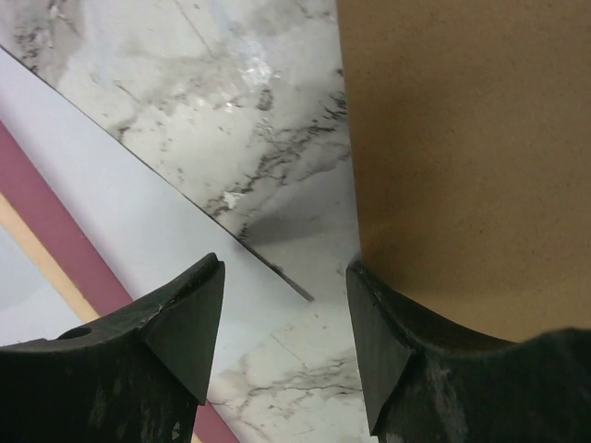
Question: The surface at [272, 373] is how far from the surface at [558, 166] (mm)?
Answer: 163

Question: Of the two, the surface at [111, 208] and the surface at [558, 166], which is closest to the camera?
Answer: surface at [558, 166]

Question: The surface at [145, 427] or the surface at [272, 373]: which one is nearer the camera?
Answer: surface at [145, 427]

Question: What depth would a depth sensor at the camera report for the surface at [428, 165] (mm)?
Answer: 119

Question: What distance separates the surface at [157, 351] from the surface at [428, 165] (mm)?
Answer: 97

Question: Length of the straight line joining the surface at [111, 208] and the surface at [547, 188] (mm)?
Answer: 176

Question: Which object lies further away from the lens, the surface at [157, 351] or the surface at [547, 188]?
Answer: surface at [547, 188]

